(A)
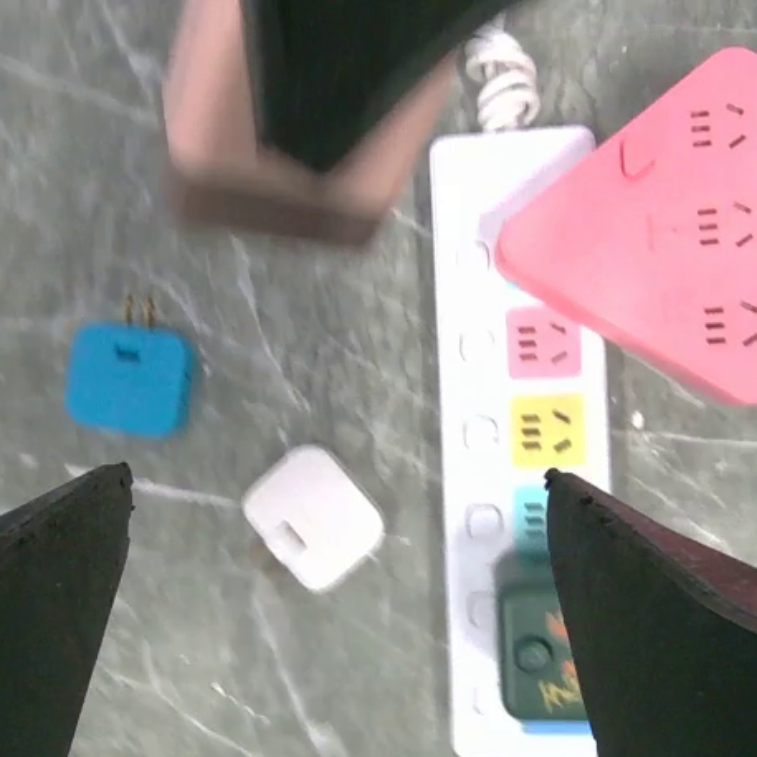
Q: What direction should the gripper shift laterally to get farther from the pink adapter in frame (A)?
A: left
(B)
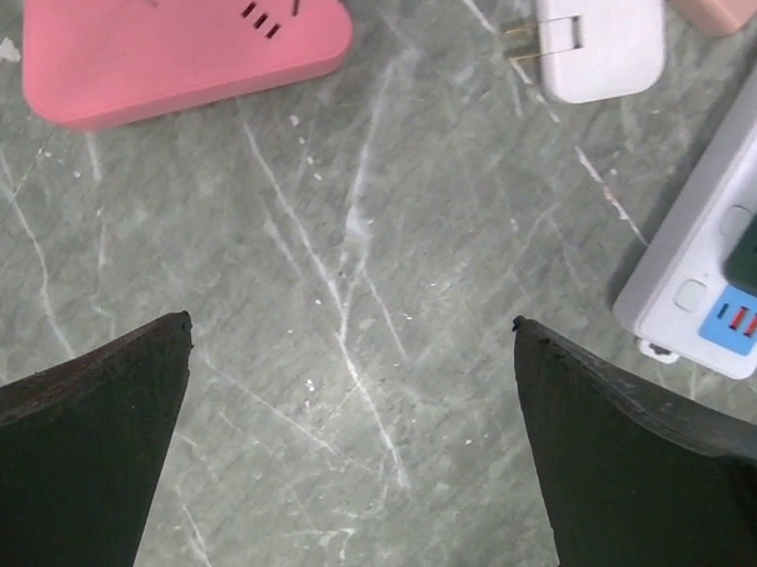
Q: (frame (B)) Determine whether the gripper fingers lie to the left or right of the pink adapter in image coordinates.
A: right
